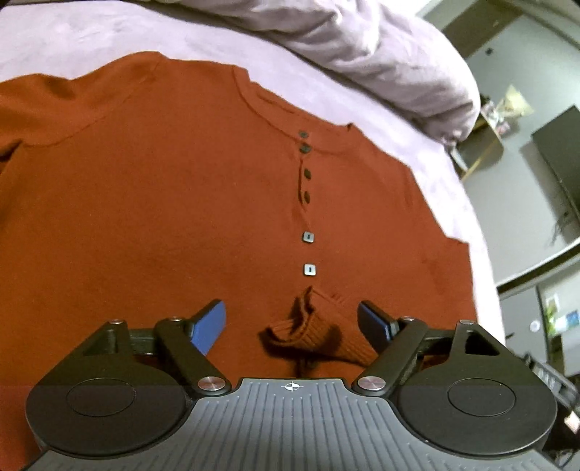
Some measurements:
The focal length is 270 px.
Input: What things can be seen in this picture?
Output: A rust-coloured buttoned garment lies on a pale lilac padded surface, with a black two-fingered gripper in front and some blurry items on the floor at the right.
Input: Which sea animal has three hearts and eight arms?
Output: An octopus has three hearts and eight arms.
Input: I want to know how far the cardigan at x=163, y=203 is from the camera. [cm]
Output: about 16.0 cm
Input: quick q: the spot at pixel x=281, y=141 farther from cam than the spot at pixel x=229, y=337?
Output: yes
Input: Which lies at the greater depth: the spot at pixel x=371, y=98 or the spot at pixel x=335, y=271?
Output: the spot at pixel x=371, y=98
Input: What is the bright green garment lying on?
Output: The garment is rust-brown, not green; it's on a pale lilac surface.
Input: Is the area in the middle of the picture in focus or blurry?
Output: Mostly in focus
